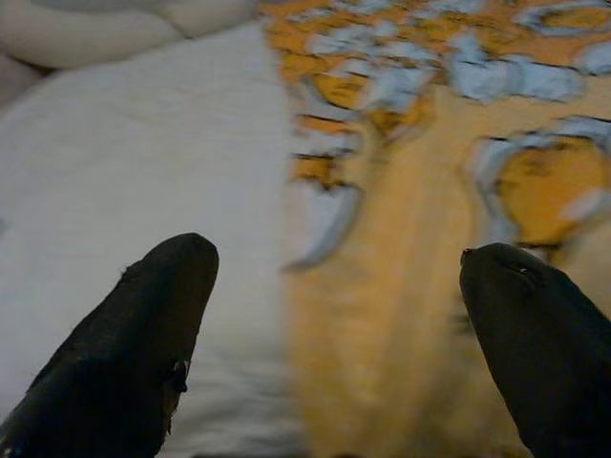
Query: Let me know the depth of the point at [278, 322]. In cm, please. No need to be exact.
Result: approx. 34 cm
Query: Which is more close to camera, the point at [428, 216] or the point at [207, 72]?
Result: the point at [428, 216]
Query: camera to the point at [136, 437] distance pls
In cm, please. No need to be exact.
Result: approx. 6 cm
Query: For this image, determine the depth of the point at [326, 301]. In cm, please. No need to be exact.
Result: approx. 33 cm
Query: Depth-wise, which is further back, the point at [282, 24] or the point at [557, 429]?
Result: the point at [282, 24]
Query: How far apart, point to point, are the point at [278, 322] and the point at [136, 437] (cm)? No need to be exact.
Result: approx. 28 cm
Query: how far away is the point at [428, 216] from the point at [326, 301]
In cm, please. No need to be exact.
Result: approx. 12 cm
